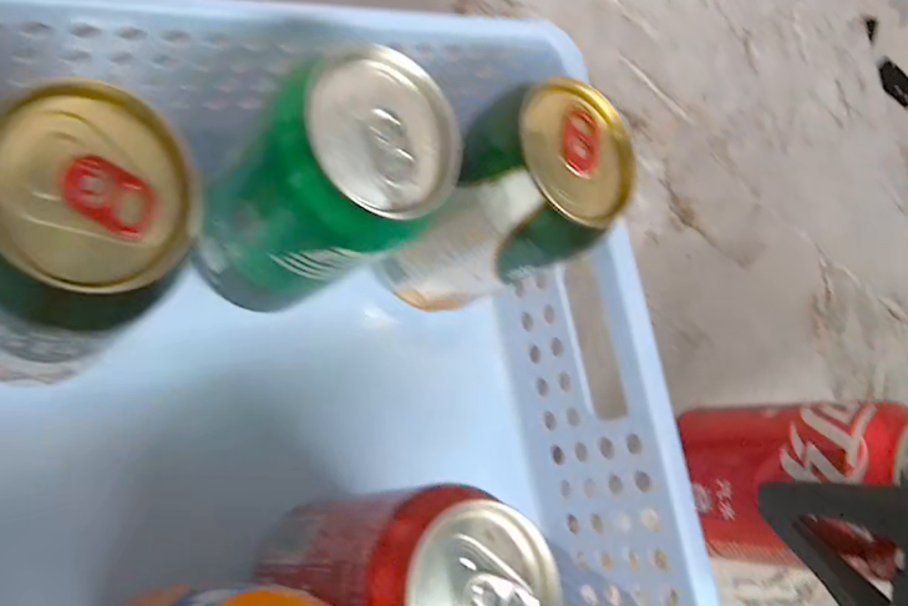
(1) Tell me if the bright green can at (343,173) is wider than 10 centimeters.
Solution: no
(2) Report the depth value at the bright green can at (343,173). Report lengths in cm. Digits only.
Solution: 25.1
